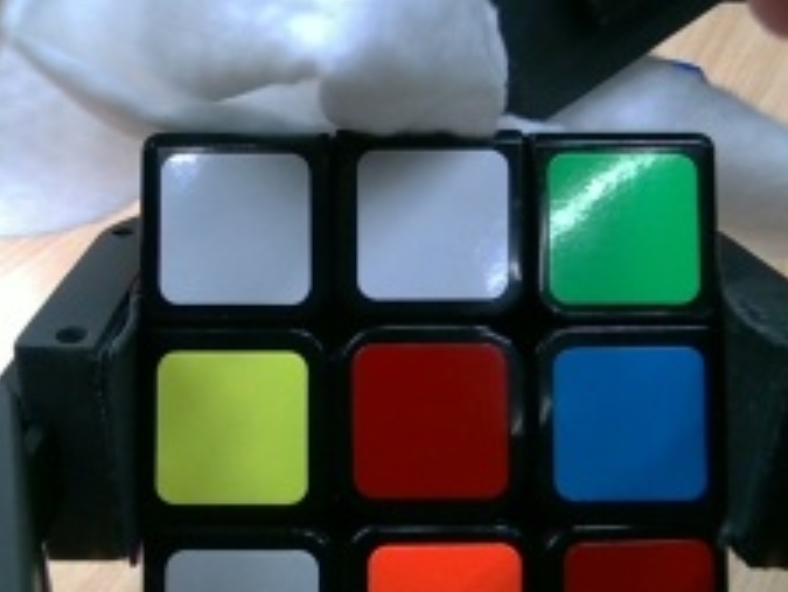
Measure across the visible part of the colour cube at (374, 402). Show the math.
Physical size ≈ 6.0 cm
Endpoints: (141, 402), (719, 402)
Apparent size = 719 - 141 = 578 px
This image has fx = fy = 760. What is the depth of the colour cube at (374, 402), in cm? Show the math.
Distance = focal length · physical size / apparent size = 760 · 6.0 / 578 = 7.9 cm
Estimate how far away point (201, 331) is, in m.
0.081
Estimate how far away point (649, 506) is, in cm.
7.7
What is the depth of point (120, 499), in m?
0.076
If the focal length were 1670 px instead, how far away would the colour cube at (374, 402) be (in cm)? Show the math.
Distance = focal length · physical size / apparent size = 1670 · 6.0 / 578 = 17.3 cm
